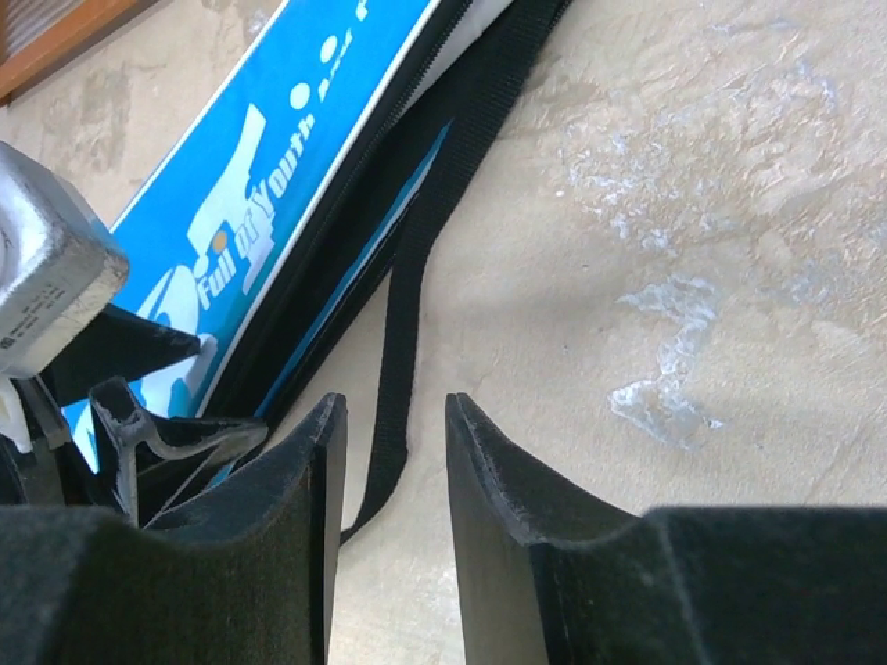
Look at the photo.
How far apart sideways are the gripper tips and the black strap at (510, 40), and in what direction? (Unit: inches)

Right: 1.8 in.

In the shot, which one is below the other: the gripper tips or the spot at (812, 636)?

The spot at (812, 636).

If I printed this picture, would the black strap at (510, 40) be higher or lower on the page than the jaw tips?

Higher.

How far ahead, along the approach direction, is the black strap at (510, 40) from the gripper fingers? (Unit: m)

0.171 m.

